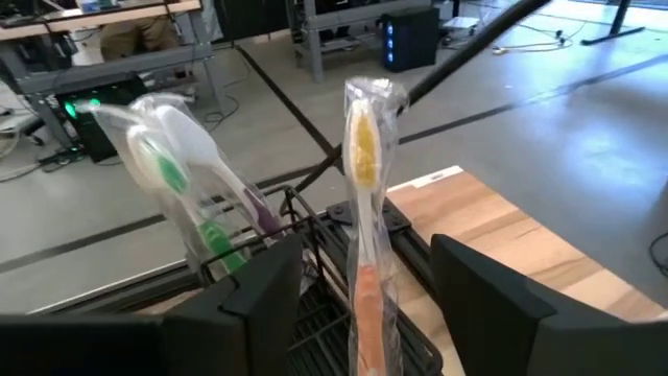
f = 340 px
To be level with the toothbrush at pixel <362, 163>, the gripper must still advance 1.6 centimetres.
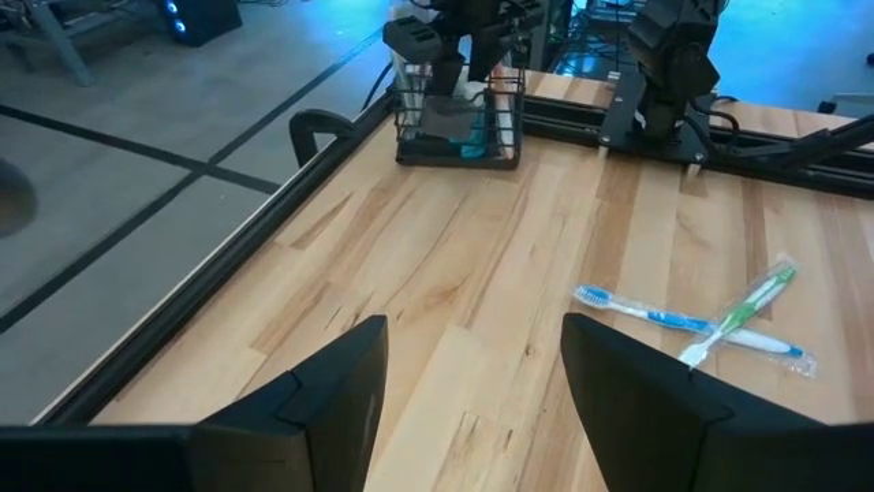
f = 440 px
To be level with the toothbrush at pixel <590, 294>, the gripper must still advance 26.5 centimetres.
